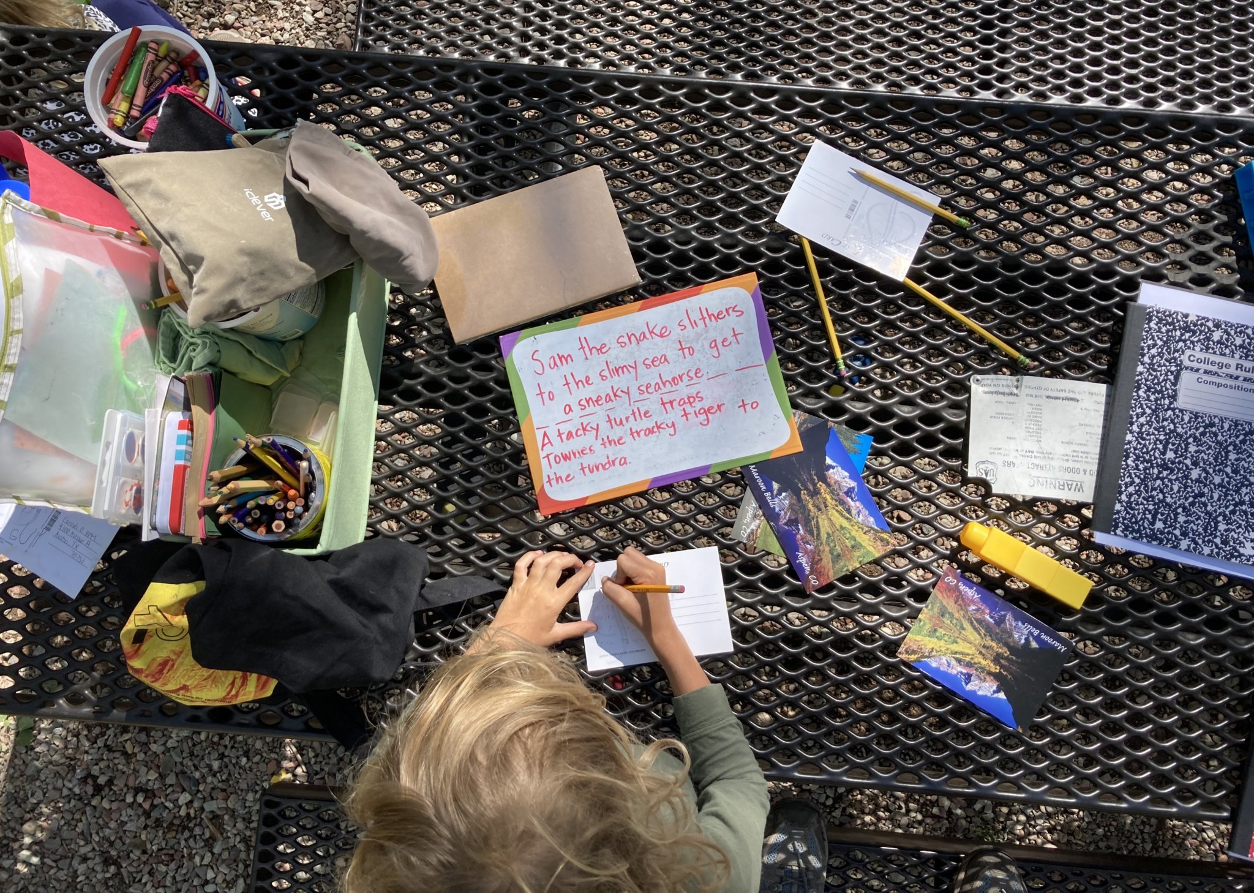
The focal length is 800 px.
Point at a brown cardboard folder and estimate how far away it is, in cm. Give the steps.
Pixel: (532, 253)
Endpoints: (439, 291), (617, 218)
Apparent size = √((617 − 439)² + (291 − 218)²) = 192 px
True size ≈ 20.1 cm
Depth = focal length × true size / apparent size = 800 × 20.1 / 192 = 83.8 cm
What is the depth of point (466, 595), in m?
0.798
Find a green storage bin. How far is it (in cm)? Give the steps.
Pixel: (355, 411)
Endpoints: (302, 555), (352, 266)
Apparent size = √((352 − 302)² + (555 − 266)²) = 293 px
True size ≈ 28.7 cm
Depth = focal length × true size / apparent size = 800 × 28.7 / 293 = 78.4 cm
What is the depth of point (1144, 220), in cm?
83.0
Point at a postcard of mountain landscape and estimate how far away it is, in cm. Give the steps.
Pixel: (819, 506)
Endpoints: (796, 414), (847, 572)
Apparent size = √((847 − 796)² + (572 − 414)²) = 166 px
True size ≈ 17.0 cm
Depth = focal length × true size / apparent size = 800 × 17.0 / 166 = 81.9 cm
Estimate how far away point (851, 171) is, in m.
0.851
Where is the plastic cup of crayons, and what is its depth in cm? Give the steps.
Pixel: (154, 86)
Endpoints: (83, 87), (216, 75)
Apparent size = √((216 − 83)² + (87 − 75)²) = 134 px
True size ≈ 12.3 cm
Depth = focal length × true size / apparent size = 800 × 12.3 / 134 = 73.4 cm
